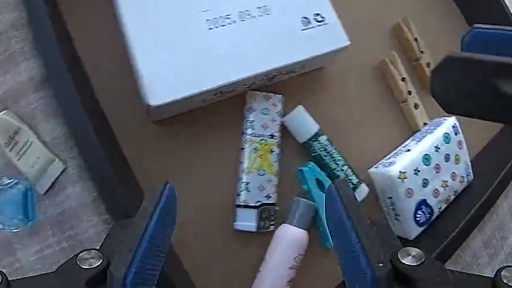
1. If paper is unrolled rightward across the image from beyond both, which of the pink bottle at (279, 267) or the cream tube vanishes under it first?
the cream tube
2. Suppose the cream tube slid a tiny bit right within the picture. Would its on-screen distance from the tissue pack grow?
no
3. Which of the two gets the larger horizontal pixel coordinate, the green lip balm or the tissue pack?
the tissue pack
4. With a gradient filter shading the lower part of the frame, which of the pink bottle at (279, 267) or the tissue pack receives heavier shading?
the pink bottle
